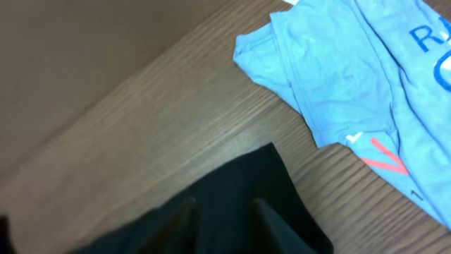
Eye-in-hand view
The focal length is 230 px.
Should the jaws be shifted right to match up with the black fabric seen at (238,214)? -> Yes.
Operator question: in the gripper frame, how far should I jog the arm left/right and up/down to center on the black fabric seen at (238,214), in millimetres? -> Right by 17 millimetres and down by 141 millimetres.
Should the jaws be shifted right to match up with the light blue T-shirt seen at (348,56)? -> Yes.
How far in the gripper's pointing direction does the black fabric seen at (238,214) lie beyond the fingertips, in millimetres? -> 136 millimetres.
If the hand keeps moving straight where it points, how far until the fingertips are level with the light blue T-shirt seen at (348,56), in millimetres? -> 230 millimetres.
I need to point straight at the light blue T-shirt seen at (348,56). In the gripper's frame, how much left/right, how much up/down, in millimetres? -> Right by 158 millimetres and up by 32 millimetres.
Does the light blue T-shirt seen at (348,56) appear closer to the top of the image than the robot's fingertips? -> Yes.
